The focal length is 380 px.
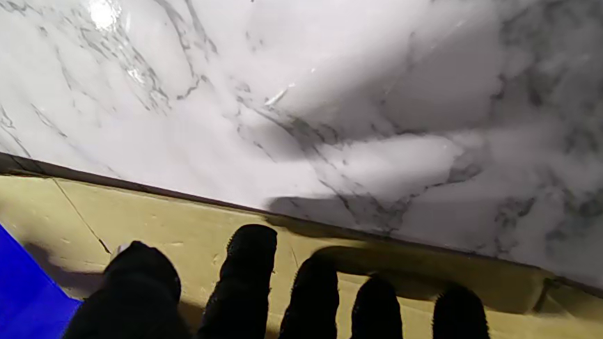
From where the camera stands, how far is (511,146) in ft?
0.33

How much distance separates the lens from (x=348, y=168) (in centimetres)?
13.1

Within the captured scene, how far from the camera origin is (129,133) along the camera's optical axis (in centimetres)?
17.5

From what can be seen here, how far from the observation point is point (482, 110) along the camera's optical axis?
9.8 cm

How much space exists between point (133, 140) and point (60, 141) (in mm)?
66

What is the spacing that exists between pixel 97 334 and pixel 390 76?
0.09m

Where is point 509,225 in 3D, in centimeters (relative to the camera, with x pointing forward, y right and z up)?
(11.7, 6.4, -1.7)

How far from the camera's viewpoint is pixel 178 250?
21.6 centimetres

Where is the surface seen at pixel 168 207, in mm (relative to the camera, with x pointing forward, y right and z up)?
(196, -70, -20)

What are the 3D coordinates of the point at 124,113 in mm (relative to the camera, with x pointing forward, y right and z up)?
(166, -77, 24)

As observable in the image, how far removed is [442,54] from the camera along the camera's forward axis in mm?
93

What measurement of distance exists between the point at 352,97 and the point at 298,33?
23 mm

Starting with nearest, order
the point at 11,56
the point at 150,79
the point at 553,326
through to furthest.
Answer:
1. the point at 553,326
2. the point at 150,79
3. the point at 11,56

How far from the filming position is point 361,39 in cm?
9.9

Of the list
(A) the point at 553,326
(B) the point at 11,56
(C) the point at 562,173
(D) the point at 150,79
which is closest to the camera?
(C) the point at 562,173

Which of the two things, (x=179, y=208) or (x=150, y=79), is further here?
(x=179, y=208)

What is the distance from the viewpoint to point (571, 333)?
119 mm

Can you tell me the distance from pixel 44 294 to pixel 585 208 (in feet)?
1.69

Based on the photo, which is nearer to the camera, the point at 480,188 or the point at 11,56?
the point at 480,188

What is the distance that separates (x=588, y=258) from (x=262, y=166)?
0.11 meters

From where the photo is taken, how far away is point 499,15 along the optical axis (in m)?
0.08

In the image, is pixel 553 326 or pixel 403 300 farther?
pixel 403 300

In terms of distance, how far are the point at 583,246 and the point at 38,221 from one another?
13.32 inches
